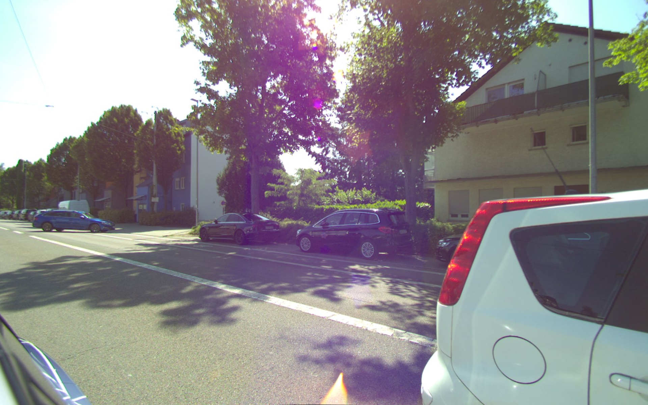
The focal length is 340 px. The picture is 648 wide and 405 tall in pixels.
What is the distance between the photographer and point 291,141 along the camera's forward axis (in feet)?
63.5

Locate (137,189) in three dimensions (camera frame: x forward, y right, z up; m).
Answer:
(37.25, -20.04, 1.29)

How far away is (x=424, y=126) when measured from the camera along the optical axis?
39.9 feet

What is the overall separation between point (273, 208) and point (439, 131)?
1568cm

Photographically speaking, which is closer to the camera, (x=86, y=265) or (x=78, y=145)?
(x=86, y=265)

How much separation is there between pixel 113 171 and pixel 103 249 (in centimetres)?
2916

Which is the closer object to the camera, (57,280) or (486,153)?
(57,280)

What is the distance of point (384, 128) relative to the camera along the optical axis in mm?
12166

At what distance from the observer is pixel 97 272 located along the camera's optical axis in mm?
7748

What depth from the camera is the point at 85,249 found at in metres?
12.6

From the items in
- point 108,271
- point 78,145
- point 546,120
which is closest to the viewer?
point 108,271

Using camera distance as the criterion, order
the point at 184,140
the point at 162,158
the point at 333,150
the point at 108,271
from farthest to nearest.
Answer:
1. the point at 333,150
2. the point at 184,140
3. the point at 162,158
4. the point at 108,271

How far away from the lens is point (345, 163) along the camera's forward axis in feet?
111

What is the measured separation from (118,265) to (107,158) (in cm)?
3369

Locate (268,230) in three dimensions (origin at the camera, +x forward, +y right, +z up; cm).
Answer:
(1523, -231, -126)

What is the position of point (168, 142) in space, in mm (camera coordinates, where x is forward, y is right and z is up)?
(31951, -14304, 5390)

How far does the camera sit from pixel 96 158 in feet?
120

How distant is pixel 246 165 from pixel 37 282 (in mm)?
19310

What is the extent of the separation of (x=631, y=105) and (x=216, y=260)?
17.4 metres

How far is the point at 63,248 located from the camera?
1279cm

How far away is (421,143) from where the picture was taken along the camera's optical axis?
1274cm

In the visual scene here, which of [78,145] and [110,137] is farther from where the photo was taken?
[78,145]

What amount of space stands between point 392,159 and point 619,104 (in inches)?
816
